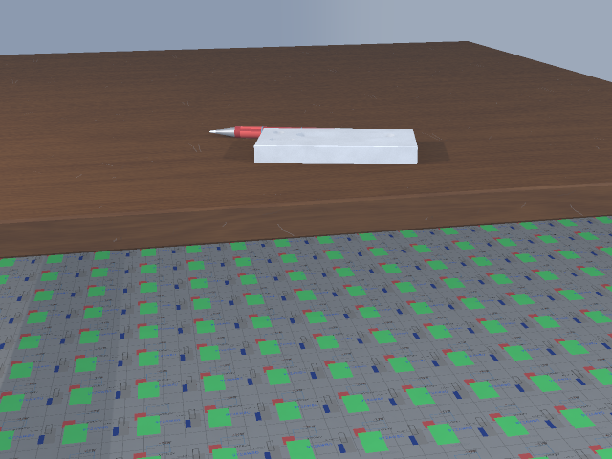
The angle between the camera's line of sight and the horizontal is 19 degrees.
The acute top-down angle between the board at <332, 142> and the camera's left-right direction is 4 degrees.
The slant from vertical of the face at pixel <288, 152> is 0 degrees.
